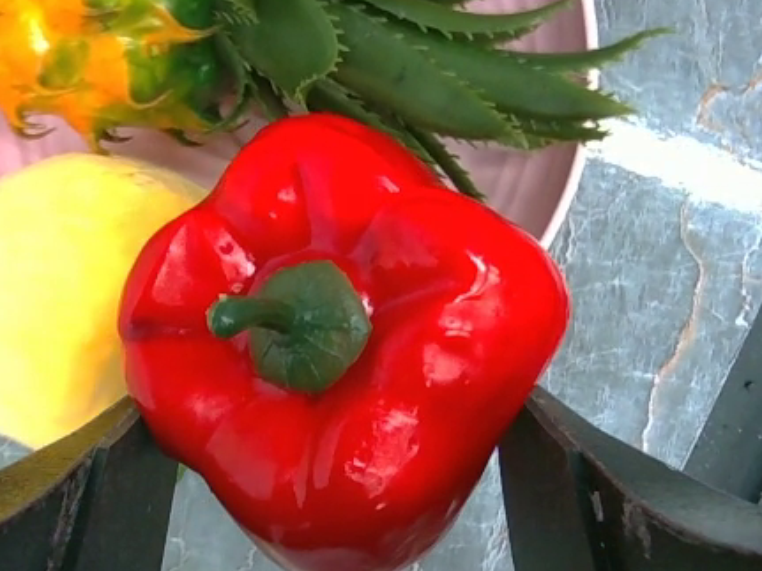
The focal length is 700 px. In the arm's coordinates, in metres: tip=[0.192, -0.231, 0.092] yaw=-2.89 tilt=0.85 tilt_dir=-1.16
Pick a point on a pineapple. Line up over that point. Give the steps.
Pineapple: pixel (175, 6)
Spot straight below the gripper: (342, 391)
Gap right in the image: about -0.038 m
Gap up in the image: about 0.085 m
Image right, in the arm's axes = (cos(yaw), sin(yaw)) = (cos(-2.89), sin(-2.89)) = (-0.969, -0.249)
Image up, in the arm's axes = (-sin(yaw), cos(yaw)) = (0.249, -0.969)
Move = gap right * image right + gap up * image up = -0.038 * (-0.969, -0.249) + 0.085 * (0.249, -0.969) = (0.058, -0.073) m
Target = tip + move = (0.192, -0.231) + (0.058, -0.073) = (0.250, -0.304) m
Distance to move = sqrt(0.058^2 + (-0.073)^2) = 0.093 m
Lined up before moving (within 0.02 m)? 0.093 >= 0.02, so no
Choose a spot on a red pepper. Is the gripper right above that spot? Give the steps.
Red pepper: pixel (342, 327)
Spot straight below the gripper: (342, 391)
Gap right in the image: about 0.007 m
Gap up in the image: about 0.017 m
Image right, in the arm's axes = (cos(yaw), sin(yaw)) = (cos(-2.89), sin(-2.89)) = (-0.969, -0.249)
Image up, in the arm's axes = (-sin(yaw), cos(yaw)) = (0.249, -0.969)
Move = gap right * image right + gap up * image up = 0.007 * (-0.969, -0.249) + 0.017 * (0.249, -0.969) = (-0.003, -0.018) m
Target = tip + move = (0.192, -0.231) + (-0.003, -0.018) = (0.189, -0.249) m
Distance to move = sqrt((-0.003)^2 + (-0.018)^2) = 0.018 m
Lined up (within 0.02 m)? 0.018 < 0.02, so yes
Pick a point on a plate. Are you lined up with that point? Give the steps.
Plate: pixel (529, 186)
Spot straight below the gripper: (342, 391)
Gap right in the image: about 0.043 m
Gap up in the image: about 0.051 m
Image right, in the arm's axes = (cos(yaw), sin(yaw)) = (cos(-2.89), sin(-2.89)) = (-0.969, -0.249)
Image up, in the arm's axes = (-sin(yaw), cos(yaw)) = (0.249, -0.969)
Move = gap right * image right + gap up * image up = 0.043 * (-0.969, -0.249) + 0.051 * (0.249, -0.969) = (-0.029, -0.060) m
Target = tip + move = (0.192, -0.231) + (-0.029, -0.060) = (0.163, -0.291) m
Distance to move = sqrt((-0.029)^2 + (-0.060)^2) = 0.067 m
Lined up (within 0.02 m)? 0.067 >= 0.02, so no
